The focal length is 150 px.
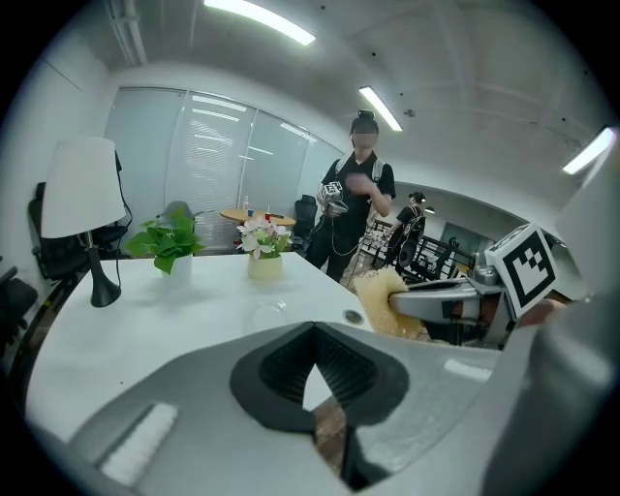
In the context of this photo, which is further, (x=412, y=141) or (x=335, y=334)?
(x=412, y=141)

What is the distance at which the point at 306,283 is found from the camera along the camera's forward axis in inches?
20.50

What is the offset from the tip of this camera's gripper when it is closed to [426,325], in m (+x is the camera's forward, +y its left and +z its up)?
(0.036, -0.139, -0.044)

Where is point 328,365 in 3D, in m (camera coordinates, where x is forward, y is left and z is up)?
(0.081, -0.011, -0.076)

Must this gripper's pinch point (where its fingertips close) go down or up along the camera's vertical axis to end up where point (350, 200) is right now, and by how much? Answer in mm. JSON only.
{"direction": "up", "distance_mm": 355}

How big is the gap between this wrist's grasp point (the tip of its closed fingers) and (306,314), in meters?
0.29

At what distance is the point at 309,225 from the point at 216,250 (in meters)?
1.69

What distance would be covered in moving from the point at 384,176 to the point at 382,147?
327.2 cm

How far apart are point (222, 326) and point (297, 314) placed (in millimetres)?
185

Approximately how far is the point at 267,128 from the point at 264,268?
2.47 m

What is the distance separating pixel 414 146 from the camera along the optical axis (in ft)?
7.91

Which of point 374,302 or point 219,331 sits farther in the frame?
point 219,331

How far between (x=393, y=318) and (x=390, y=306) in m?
0.02

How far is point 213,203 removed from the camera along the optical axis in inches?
72.93

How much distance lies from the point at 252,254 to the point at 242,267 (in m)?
0.10

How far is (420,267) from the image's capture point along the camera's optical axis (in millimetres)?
2228

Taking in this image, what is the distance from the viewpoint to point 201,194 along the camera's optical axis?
170.4 cm

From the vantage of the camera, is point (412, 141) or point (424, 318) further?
point (412, 141)

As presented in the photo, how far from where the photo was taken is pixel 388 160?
294.5cm

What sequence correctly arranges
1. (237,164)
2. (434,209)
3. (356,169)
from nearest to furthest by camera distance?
(356,169)
(237,164)
(434,209)

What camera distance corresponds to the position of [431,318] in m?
0.12

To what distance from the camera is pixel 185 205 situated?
1579 millimetres

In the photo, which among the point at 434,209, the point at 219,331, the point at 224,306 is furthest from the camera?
the point at 434,209

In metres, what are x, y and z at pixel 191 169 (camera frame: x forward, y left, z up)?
(1.496, 1.629, 1.096)

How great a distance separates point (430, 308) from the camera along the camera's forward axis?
0.407 ft

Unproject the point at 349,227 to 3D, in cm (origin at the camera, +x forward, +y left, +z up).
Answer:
(88.4, -23.1, 14.1)

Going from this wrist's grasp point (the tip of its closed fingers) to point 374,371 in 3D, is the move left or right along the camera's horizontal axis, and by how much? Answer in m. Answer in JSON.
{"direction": "right", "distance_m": 0.018}
